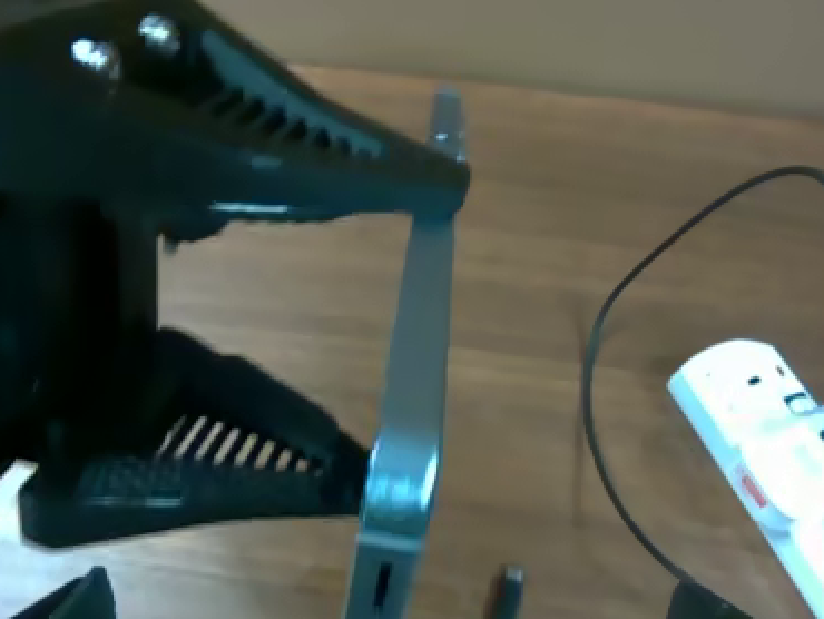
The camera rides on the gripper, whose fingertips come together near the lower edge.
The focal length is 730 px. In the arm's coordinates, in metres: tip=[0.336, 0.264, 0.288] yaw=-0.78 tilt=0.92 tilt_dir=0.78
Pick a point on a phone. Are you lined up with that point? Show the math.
Phone: at (393, 535)
Where the gripper would land, going straight down: (385, 615)
Offset right in the image ~ 0.000 m
Offset up in the image ~ 0.006 m
Image right, in the arm's axes = (cos(yaw), sin(yaw)) = (cos(-0.78), sin(-0.78)) = (0.711, -0.703)
Image up, in the arm's axes = (-sin(yaw), cos(yaw)) = (0.703, 0.711)
Move = offset right * image right + offset up * image up = 0.000 * (0.711, -0.703) + 0.006 * (0.703, 0.711) = (0.004, 0.004) m
Target = tip + move = (0.336, 0.264) + (0.004, 0.004) = (0.340, 0.268) m
Length of the move = sqrt(0.004**2 + 0.004**2) = 0.006 m
Lined up (within 0.02 m)? 0.006 < 0.02, so yes
